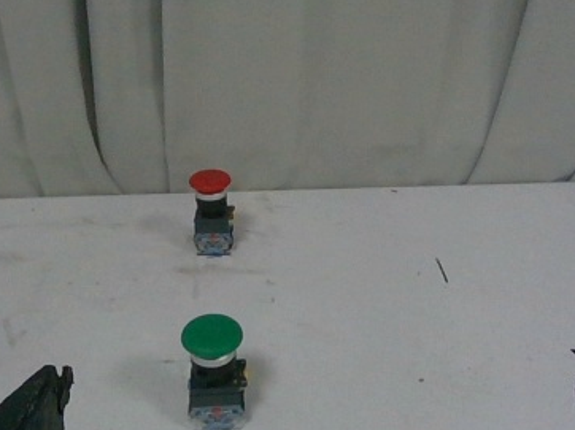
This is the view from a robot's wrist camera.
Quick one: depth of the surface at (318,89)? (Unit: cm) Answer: approximately 64.4 cm
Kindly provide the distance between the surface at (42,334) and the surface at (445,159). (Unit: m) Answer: approximately 0.454 m
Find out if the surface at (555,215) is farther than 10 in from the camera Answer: yes
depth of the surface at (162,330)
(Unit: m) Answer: approximately 0.514 m
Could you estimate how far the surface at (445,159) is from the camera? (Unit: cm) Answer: approximately 70.8 cm
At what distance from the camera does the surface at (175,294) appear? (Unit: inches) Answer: approximately 21.9 in
